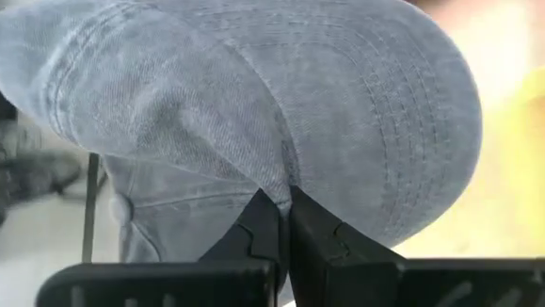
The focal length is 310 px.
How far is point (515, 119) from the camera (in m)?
0.212
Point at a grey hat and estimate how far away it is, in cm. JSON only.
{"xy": [238, 89], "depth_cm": 10.9}
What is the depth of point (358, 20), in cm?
11.6
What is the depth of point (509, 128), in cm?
21.3
